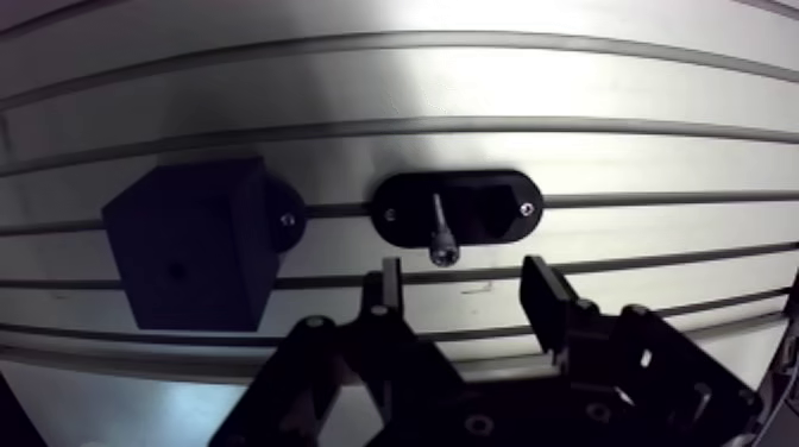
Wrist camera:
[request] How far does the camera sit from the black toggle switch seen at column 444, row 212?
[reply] 26.3 centimeters
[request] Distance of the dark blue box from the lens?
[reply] 20.8 centimeters
